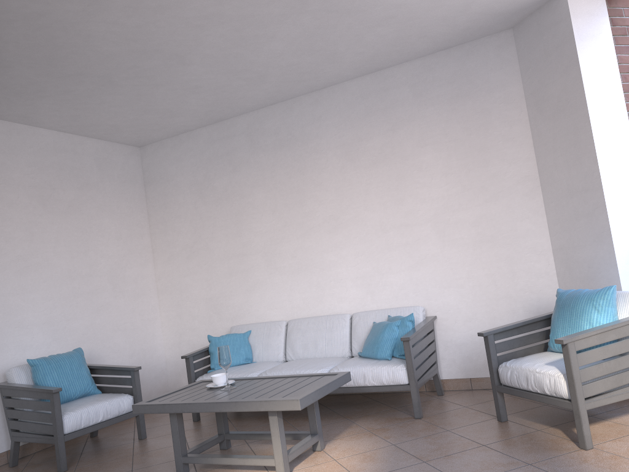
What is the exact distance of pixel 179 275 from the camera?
6.03m

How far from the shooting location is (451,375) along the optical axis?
466 centimetres

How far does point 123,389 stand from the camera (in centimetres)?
469

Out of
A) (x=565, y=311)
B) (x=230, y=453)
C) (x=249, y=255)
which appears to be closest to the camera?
(x=565, y=311)

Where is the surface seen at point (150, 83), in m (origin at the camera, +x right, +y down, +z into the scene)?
(-1.35, -1.26, 4.50)

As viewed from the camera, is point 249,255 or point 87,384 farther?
point 249,255

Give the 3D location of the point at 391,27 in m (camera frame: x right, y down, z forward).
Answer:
(0.58, -1.57, 4.11)

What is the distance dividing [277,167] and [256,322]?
1.56 meters

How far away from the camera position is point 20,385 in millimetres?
4190

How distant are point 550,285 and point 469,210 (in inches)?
34.3

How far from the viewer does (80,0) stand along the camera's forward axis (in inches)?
124

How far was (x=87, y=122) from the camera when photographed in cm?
522

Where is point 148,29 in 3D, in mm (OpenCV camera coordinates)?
(-1102, -1367, 3612)

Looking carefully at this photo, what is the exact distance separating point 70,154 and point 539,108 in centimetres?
435

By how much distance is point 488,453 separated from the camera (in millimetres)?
3072

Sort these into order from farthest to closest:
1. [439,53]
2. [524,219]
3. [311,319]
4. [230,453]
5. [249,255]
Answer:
[249,255]
[311,319]
[439,53]
[524,219]
[230,453]

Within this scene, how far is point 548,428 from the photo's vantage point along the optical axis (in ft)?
11.0

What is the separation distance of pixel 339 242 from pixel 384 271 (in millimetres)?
518

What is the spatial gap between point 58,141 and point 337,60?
2849 millimetres

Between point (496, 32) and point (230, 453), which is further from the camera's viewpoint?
point (496, 32)

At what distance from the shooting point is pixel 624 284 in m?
3.74

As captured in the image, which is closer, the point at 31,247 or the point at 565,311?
the point at 565,311

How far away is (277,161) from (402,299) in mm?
1847
